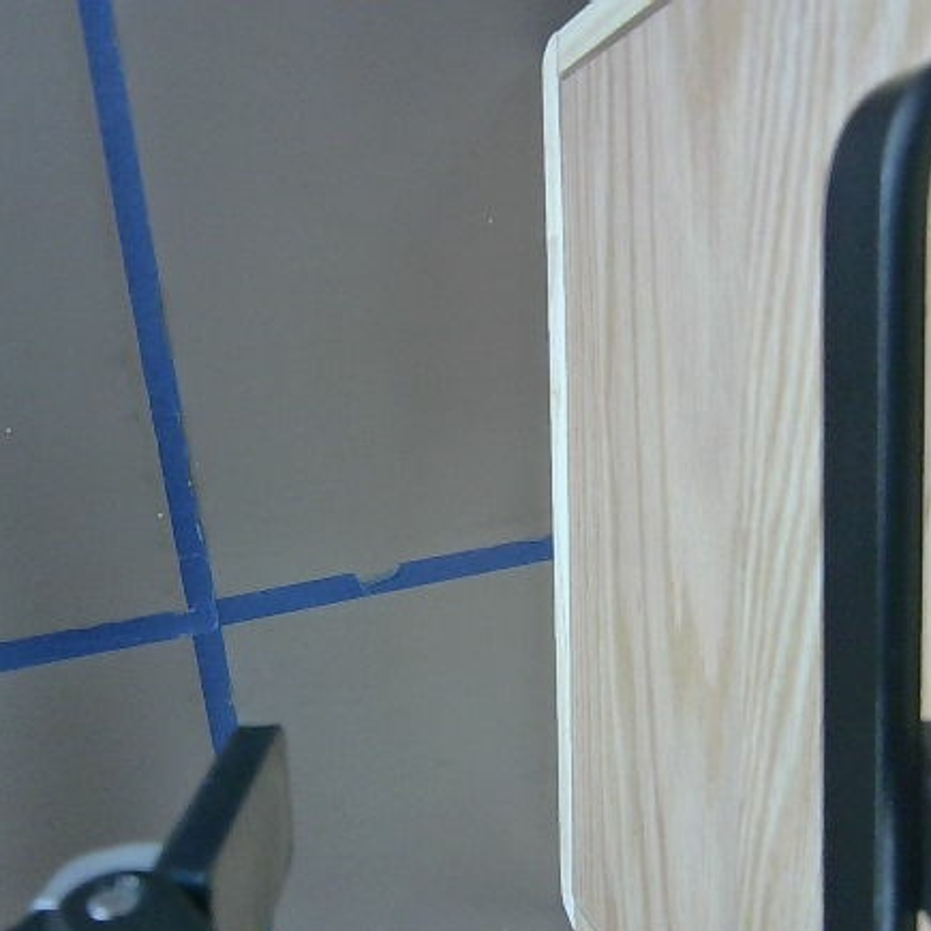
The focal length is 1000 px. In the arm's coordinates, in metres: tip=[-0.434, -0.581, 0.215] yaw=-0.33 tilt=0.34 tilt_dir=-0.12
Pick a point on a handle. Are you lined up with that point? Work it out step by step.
Handle: pixel (884, 159)
Going straight down, the gripper lands at: (364, 543)
Gap right in the picture ≈ 0.030 m
Gap up in the picture ≈ 0.086 m
Picture right, in the arm's axes = (cos(yaw), sin(yaw)) = (cos(-0.33), sin(-0.33)) = (0.946, -0.324)
Picture up, in the arm's axes = (-sin(yaw), cos(yaw)) = (0.324, 0.946)
Move = gap right × picture right + gap up × picture up = 0.030 × (0.946, -0.324) + 0.086 × (0.324, 0.946) = (0.056, 0.072) m
New position = tip + move = (-0.434, -0.581) + (0.056, 0.072) = (-0.378, -0.509) m
Distance to move = √(0.056² + 0.072²) = 0.091 m
Lined up (within 0.02 m)? 0.091 ≥ 0.02, so no
